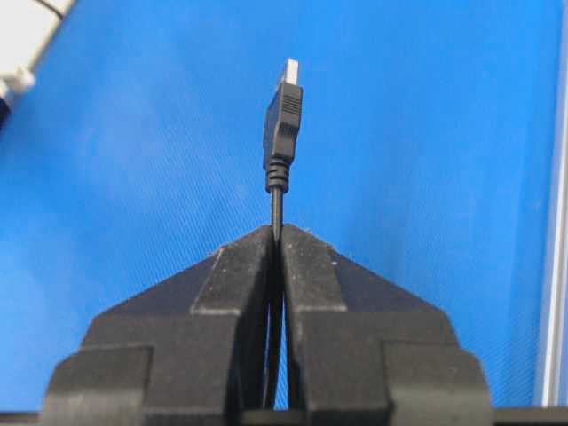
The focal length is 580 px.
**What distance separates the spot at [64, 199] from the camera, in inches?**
9.3 inches

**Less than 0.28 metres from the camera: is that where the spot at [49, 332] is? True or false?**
true

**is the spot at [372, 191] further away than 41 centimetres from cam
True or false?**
false

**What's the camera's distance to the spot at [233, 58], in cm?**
26.5 centimetres

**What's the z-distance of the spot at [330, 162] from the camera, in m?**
0.241 metres

